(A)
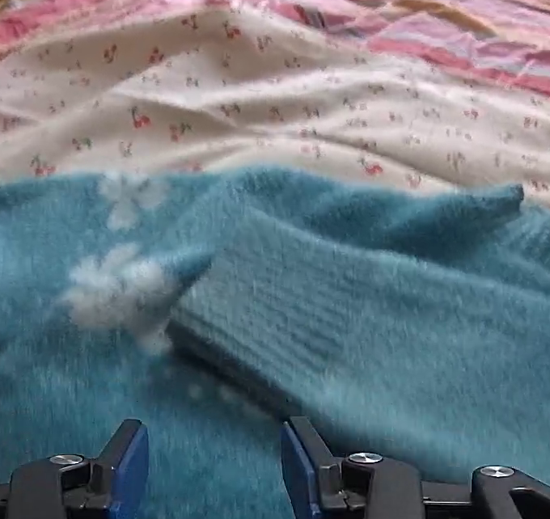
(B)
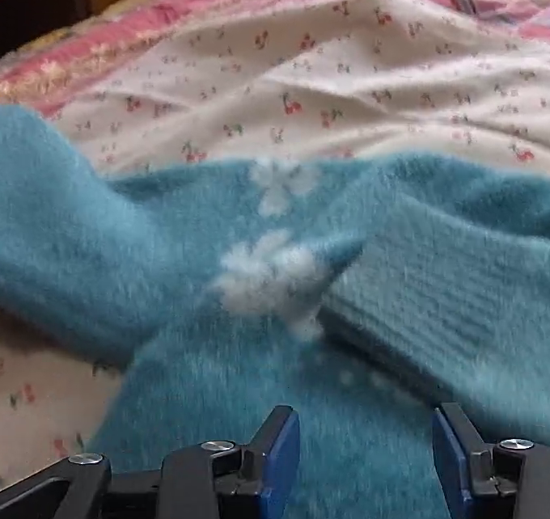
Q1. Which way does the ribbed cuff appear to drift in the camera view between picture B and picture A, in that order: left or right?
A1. left

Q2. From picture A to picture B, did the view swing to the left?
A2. yes

